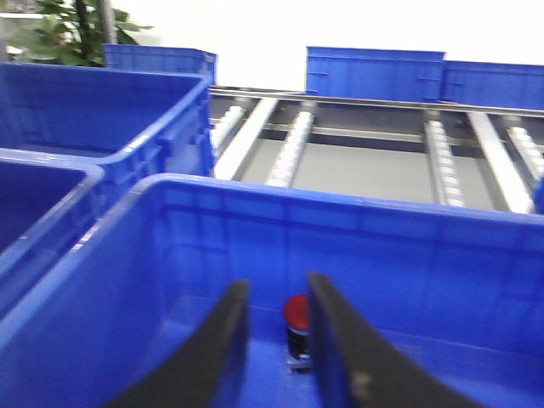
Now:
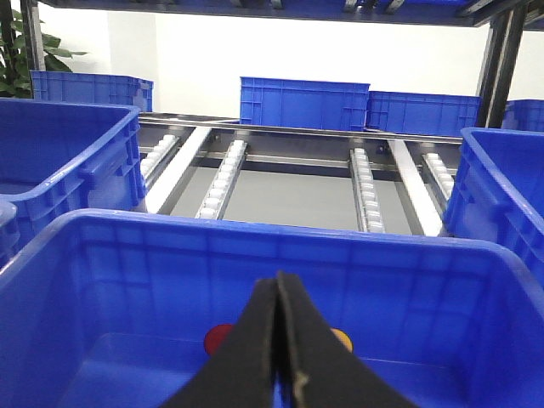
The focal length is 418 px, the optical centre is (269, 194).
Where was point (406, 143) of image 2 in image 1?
[488, 116]
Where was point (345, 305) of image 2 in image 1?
[430, 284]
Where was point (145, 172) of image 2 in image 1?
[214, 143]
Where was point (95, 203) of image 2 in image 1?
[172, 170]
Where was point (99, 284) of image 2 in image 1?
[178, 248]
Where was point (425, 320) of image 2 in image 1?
[520, 306]
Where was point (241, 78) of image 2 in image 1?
[308, 48]
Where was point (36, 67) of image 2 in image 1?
[107, 41]
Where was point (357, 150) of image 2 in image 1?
[432, 123]
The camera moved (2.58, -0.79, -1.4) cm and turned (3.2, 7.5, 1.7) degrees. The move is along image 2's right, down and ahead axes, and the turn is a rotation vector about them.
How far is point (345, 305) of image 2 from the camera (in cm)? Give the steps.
Same point in image 1: (430, 284)
Lens distortion: small
With the camera's turn undone = (430, 284) rotated by (-3.2, -7.5, -1.7) degrees = (374, 301)
Parallax in x = 374 - 345 = 29 px
Pixels from centre = 374 - 269 = 105 px
Depth = (focal length * move right - pixels from centre * move ahead) / parallax = (418 * 2.58 - 105 * (-1.4)) / 29 = (1078.44 - (-147)) / 29 = 1225.44 / 29 = 42.3 cm
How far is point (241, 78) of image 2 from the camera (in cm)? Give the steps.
Same point in image 1: (308, 48)
Lens distortion: small
With the camera's turn undone = (308, 48) rotated by (-3.2, -7.5, -1.7) degrees = (249, 74)
Parallax in x = 249 - 241 = 8 px, too small to triangulate
Estimated depth: about 141.2 cm
